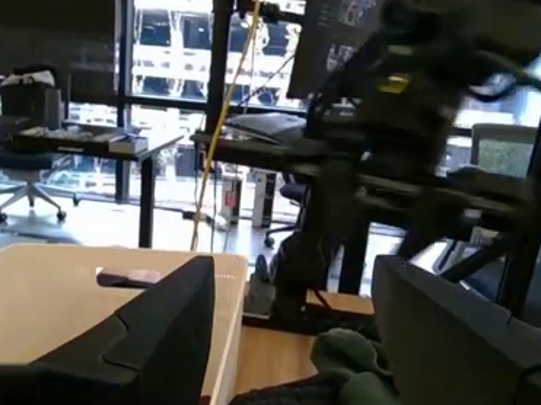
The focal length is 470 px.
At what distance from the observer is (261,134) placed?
1230 mm

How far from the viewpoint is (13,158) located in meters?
2.818

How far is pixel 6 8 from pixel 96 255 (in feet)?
11.011

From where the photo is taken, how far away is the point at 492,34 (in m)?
0.313

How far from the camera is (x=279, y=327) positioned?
0.859 meters

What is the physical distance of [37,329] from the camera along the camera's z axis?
0.551m

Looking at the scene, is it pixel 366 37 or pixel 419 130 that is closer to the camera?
pixel 419 130

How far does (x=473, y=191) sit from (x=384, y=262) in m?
0.263

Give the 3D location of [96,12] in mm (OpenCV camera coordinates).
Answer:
(-1201, -1316, 3155)

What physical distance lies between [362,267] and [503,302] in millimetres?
469

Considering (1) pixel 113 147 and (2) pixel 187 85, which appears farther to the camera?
(2) pixel 187 85

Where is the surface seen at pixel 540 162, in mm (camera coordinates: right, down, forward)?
(409, -61, 740)

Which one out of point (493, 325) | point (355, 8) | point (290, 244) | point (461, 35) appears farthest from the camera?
point (355, 8)

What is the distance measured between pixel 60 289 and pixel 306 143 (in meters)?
0.369

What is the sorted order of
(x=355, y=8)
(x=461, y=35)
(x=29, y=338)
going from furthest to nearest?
(x=355, y=8), (x=29, y=338), (x=461, y=35)

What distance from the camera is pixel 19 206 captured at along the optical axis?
333.7 centimetres

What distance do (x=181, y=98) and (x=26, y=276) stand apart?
9.922 feet

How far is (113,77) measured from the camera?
10.792ft

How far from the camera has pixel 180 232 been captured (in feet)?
10.454

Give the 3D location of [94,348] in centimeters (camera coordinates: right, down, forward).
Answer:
(-2.4, 2.0, 6.2)

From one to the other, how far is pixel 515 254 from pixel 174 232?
2618mm

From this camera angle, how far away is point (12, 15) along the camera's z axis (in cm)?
314.0

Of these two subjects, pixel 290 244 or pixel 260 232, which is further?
pixel 260 232
